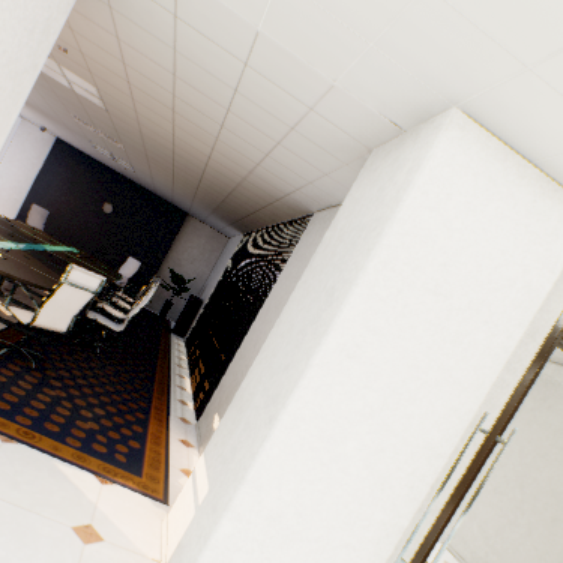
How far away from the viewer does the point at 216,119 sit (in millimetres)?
4600

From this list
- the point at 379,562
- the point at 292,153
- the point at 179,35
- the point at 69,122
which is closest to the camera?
the point at 379,562

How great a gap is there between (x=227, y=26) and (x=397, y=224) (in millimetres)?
1530

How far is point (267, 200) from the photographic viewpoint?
6728 mm

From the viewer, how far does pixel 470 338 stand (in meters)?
2.60

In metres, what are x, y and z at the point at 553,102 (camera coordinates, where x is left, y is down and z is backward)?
(-1.09, -0.70, -2.12)

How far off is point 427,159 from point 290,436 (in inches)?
60.3

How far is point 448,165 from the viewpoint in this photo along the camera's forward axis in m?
2.51

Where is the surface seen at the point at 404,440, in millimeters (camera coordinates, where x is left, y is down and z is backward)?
(-658, 868, -2543)

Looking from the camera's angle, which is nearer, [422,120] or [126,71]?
[422,120]

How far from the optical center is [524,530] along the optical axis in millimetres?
5721

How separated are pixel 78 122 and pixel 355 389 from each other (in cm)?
839

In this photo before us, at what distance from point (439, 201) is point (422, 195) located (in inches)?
3.7

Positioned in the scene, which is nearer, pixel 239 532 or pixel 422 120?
pixel 239 532

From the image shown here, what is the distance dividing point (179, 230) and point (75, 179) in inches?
123

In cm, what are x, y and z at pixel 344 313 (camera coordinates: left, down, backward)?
(-31, 17, -243)

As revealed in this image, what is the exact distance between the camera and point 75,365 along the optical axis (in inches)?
218

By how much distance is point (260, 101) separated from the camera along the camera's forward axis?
3.68 meters

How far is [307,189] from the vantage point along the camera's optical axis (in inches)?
206

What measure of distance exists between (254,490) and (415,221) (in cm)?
159

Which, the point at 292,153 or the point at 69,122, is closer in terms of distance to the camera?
the point at 292,153

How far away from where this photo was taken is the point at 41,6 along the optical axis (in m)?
2.63

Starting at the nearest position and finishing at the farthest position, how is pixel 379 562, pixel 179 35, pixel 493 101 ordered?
pixel 493 101 → pixel 379 562 → pixel 179 35
